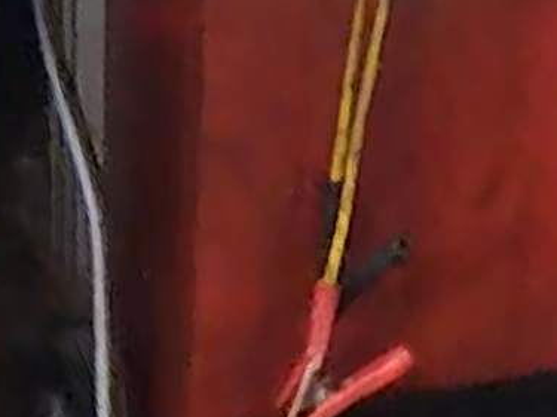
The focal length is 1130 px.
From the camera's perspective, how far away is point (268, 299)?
0.70m

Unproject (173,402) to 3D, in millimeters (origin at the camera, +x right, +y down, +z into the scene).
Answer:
(-64, 117, 690)

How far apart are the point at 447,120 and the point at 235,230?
140 mm

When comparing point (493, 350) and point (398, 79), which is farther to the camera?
point (493, 350)

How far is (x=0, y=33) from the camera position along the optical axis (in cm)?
101.7

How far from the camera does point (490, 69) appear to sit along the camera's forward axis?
2.192ft

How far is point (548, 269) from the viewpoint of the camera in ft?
2.49

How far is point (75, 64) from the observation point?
83.2 centimetres

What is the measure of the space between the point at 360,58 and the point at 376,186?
0.08 meters

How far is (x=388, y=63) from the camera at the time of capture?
61.6cm

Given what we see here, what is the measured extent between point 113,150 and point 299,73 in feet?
0.94

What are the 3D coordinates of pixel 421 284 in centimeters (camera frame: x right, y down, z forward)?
(8.9, 4.7, 71.8)

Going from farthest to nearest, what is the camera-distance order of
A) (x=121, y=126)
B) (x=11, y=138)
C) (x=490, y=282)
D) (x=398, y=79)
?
(x=11, y=138) > (x=121, y=126) > (x=490, y=282) > (x=398, y=79)

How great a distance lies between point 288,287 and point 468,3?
0.666 ft

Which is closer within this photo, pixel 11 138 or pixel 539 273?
pixel 539 273

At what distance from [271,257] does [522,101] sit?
18.0 cm

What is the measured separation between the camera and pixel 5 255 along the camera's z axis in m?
1.26

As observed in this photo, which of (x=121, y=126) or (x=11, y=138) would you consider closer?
(x=121, y=126)

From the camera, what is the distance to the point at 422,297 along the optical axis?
28.44 inches

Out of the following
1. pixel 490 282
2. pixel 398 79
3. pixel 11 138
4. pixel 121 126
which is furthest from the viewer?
pixel 11 138

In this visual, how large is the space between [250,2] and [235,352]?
0.23 metres

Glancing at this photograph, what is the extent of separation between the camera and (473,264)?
0.73 metres

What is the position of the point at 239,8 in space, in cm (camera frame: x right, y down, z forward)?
(-2.0, -10.5, 58.7)
